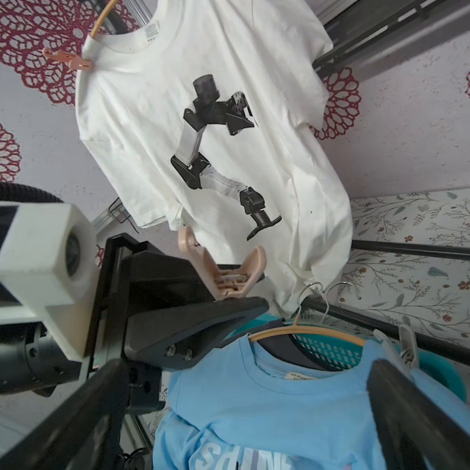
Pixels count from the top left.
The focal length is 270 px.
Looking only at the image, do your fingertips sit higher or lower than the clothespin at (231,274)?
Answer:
Lower
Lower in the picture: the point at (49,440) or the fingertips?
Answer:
The point at (49,440)
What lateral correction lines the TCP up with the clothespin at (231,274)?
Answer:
Left by 1 cm
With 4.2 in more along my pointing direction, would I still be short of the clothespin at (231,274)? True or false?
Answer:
False
